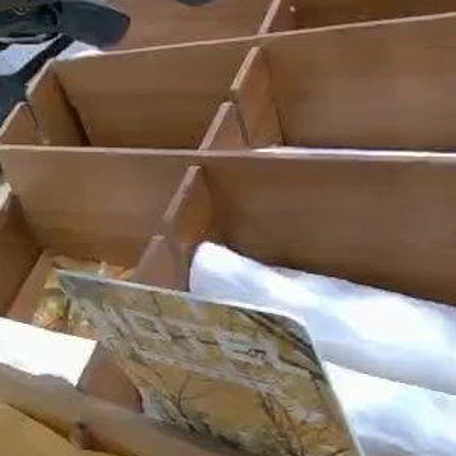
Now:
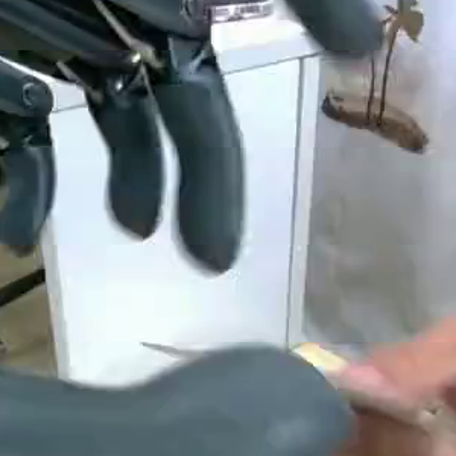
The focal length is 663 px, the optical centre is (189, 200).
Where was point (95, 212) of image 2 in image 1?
out of view
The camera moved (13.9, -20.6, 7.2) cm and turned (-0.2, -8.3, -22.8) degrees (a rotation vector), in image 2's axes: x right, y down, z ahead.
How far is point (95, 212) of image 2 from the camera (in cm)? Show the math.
In image 1: out of view, so can't triangulate
Depth by eye ≈ 37.5 cm
